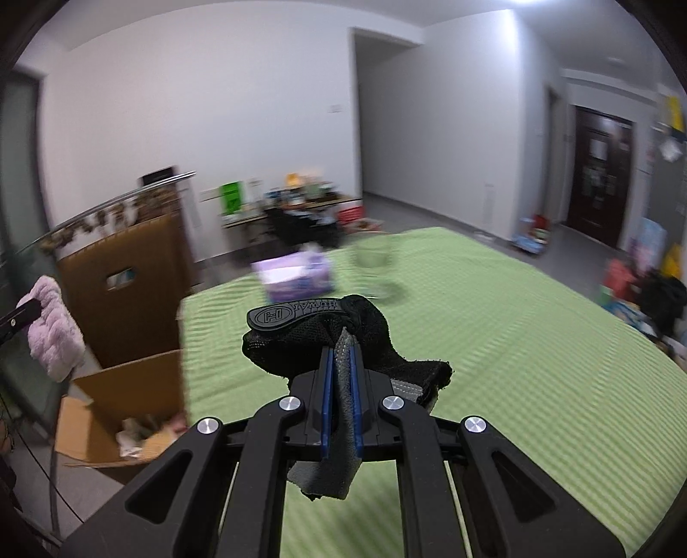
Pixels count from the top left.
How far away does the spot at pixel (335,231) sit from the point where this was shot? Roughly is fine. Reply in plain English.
It's 1.8 meters away.
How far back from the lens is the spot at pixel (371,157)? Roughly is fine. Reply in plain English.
4.0 meters or so.
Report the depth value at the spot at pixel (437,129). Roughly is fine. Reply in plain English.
2.7 meters or so.
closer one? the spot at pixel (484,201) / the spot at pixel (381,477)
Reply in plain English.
The spot at pixel (381,477), by the look of it.
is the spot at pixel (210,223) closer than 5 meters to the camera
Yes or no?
Yes.
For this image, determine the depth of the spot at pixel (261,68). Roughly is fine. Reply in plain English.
Maybe 1.8 meters.
